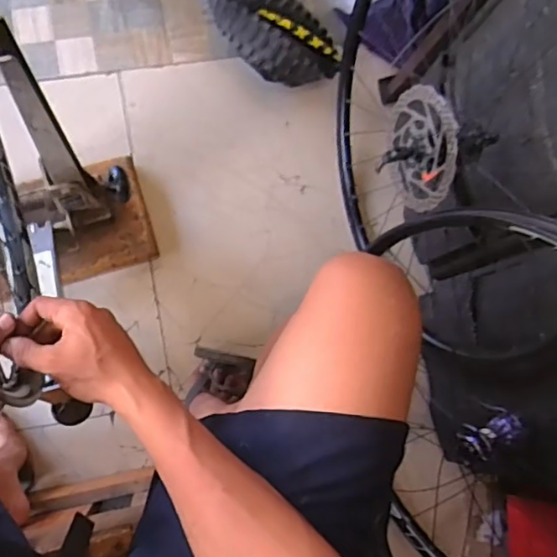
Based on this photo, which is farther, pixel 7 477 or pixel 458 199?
pixel 458 199

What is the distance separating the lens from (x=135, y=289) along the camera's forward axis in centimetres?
99.5

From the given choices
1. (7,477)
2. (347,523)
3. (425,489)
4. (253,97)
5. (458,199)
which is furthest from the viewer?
(253,97)

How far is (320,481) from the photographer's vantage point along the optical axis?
1.482 ft

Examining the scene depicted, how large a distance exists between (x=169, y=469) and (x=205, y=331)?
1.895ft

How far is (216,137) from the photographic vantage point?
42.51 inches

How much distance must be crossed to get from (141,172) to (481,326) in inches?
24.63

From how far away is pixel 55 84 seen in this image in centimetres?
102.4

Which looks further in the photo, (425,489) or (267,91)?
(267,91)

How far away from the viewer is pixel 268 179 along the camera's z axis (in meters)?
1.08

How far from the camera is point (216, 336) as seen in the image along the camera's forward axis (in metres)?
1.00

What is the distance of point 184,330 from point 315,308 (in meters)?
0.53

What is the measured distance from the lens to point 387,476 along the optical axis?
1.604 ft

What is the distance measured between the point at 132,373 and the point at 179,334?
0.54 metres

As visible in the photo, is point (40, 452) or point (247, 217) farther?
point (247, 217)

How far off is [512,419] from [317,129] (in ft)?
1.99

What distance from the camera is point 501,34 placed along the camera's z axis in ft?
2.75

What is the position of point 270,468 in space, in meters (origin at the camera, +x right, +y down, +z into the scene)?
(-0.007, 0.154, 0.456)

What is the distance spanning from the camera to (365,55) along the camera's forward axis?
111.4cm

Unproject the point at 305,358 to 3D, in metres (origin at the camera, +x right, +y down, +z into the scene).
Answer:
(0.021, 0.070, 0.493)

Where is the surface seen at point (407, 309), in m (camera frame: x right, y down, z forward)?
(0.107, 0.028, 0.508)

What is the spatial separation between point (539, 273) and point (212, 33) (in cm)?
70.6

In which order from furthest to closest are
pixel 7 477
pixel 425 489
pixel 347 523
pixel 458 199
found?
1. pixel 425 489
2. pixel 458 199
3. pixel 7 477
4. pixel 347 523
